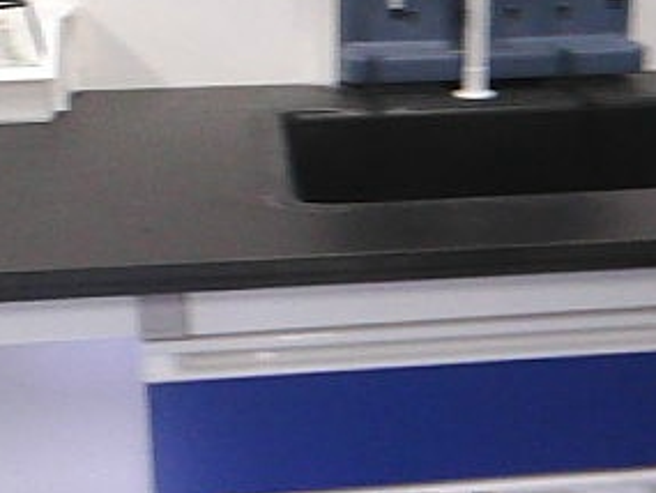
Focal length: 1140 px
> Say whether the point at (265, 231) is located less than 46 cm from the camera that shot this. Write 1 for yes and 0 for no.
0
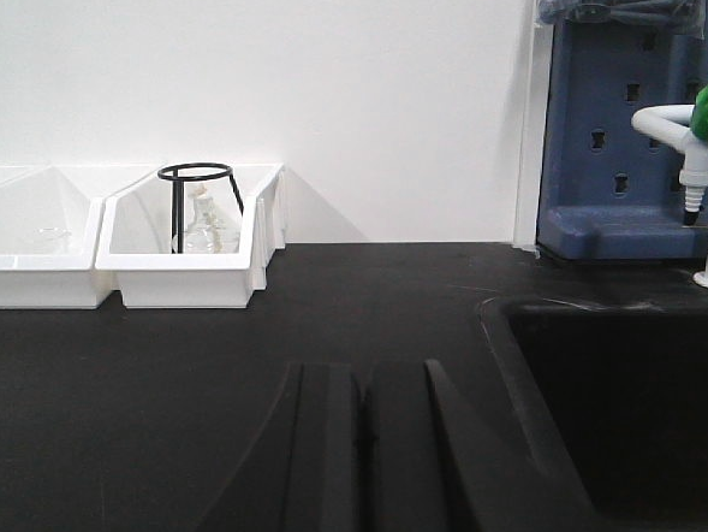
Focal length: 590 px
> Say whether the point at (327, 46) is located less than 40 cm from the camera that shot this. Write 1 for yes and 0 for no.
0
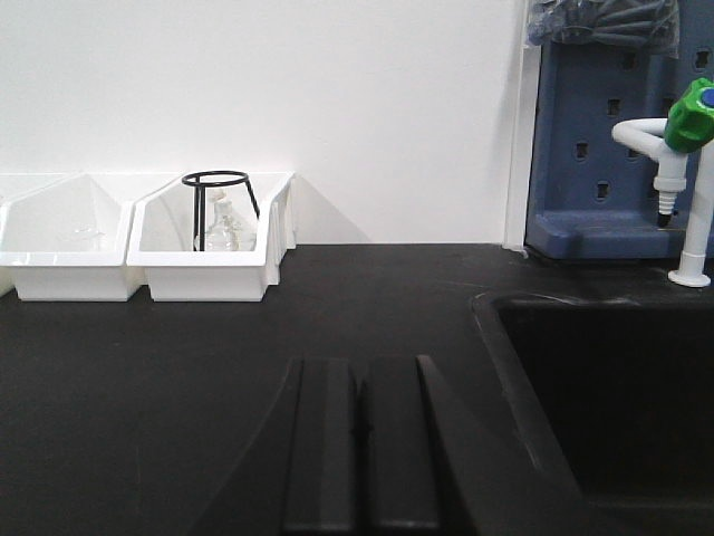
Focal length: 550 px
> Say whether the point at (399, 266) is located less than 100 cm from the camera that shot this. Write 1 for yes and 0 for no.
1
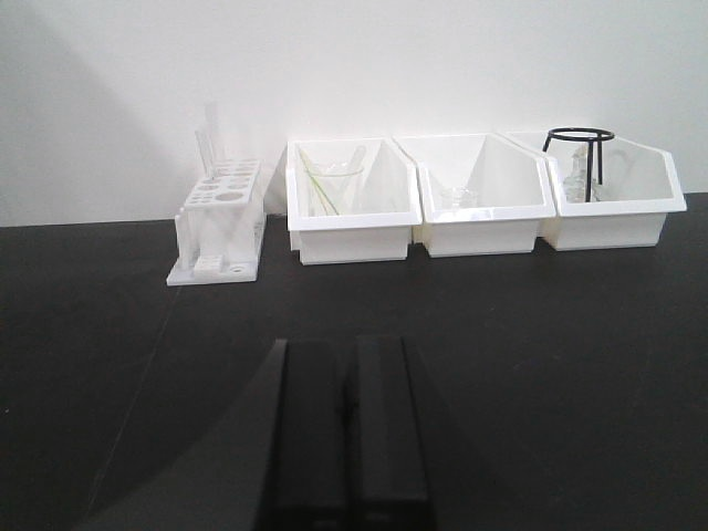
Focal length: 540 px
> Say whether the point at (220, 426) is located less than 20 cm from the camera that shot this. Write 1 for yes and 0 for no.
1
